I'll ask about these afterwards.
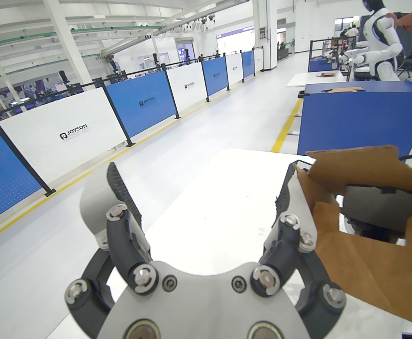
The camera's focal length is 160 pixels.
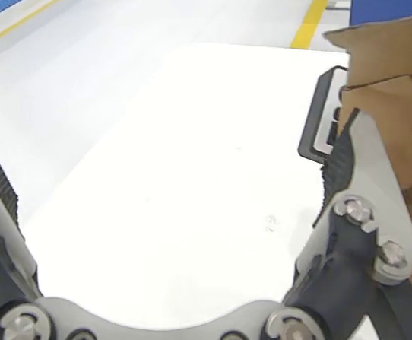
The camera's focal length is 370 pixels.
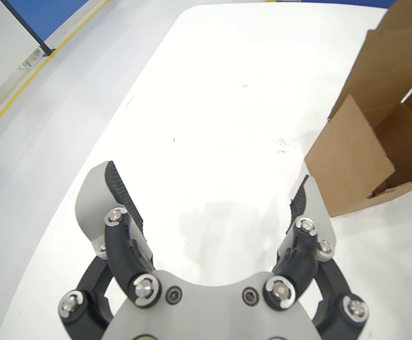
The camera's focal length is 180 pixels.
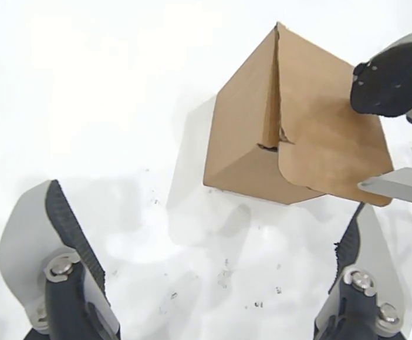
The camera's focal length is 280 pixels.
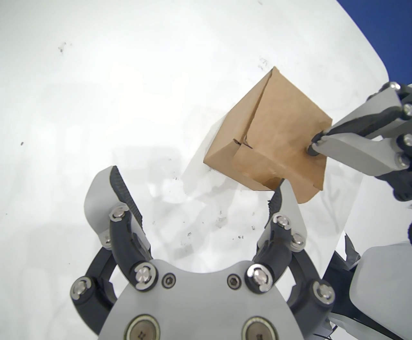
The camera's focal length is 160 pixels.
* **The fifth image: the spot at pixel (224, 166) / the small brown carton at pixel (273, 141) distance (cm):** 6
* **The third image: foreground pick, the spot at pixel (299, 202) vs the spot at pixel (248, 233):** spot at pixel (299, 202)
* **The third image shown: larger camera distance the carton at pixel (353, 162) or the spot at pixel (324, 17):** spot at pixel (324, 17)
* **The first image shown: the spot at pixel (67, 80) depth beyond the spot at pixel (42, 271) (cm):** 315
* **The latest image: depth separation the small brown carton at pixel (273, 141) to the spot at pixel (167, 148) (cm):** 6
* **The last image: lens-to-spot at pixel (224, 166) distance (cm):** 17
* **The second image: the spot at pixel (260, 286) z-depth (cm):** 43
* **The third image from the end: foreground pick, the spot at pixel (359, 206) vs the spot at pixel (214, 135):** spot at pixel (359, 206)
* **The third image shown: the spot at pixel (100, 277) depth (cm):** 8
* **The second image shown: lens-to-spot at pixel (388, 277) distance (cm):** 9
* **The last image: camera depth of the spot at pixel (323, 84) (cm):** 27
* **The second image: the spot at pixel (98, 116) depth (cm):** 178
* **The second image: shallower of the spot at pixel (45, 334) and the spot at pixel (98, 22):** spot at pixel (45, 334)
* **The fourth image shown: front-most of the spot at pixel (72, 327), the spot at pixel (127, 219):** spot at pixel (72, 327)
